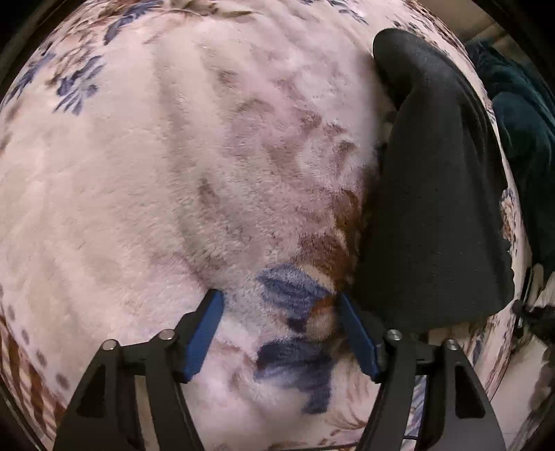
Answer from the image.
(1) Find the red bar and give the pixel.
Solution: I don't see a red bar.
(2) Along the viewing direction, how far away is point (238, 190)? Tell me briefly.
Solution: From the viewpoint of this photo, point (238, 190) is 0.10 m away.
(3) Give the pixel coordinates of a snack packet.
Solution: I can't tell, because I don't see any snack packet.
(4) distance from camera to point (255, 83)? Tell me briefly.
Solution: From where the picture was taken, point (255, 83) is about 0.11 m away.
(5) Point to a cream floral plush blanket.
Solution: (173, 180)
